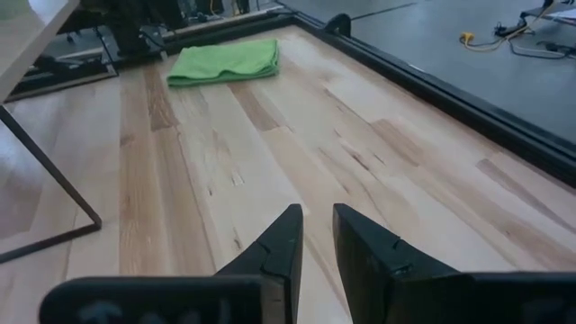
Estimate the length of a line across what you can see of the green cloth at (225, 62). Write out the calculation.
True size ≈ 18.9 cm
Edges: (173, 68), (277, 57)
Apparent size = sqrt((277 - 173)^2 + (68 - 57)^2) = 105 px
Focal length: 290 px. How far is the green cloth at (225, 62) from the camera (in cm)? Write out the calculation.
Distance = focal length * true size / apparent size = 290 * 18.9 / 105 = 52.2 cm
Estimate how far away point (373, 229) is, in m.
0.080
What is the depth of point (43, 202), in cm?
32.7
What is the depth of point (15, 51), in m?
0.261
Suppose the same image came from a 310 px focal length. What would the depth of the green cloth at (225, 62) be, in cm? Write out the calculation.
Distance = focal length * true size / apparent size = 310 * 18.9 / 105 = 55.8 cm
